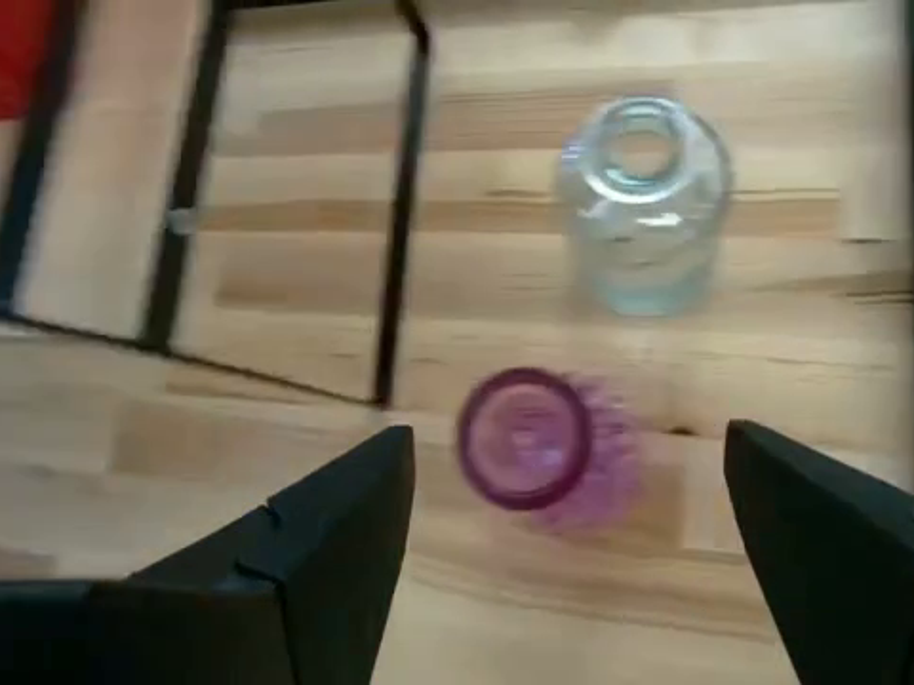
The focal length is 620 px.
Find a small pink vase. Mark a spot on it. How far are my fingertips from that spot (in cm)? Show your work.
Where the fingertips would meet: pixel (573, 448), depth ≈ 10.9 cm
Small pink vase: pixel (539, 442), depth ≈ 16.6 cm
Forward = object depth - fingertip depth = 16.6 - 10.9 = 5.7 cm
Right of the fingertips ≈ -0.3 cm
Down from the fingertips ≈ 0.8 cm
Distance = sqrt(forward^2 + right^2 + down^2) = sqrt(5.7^2 + (-0.3)^2 + 0.8^2) = 5.8 cm
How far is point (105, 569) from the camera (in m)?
0.31
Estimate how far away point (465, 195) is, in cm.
30.8
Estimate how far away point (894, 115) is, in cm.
27.0
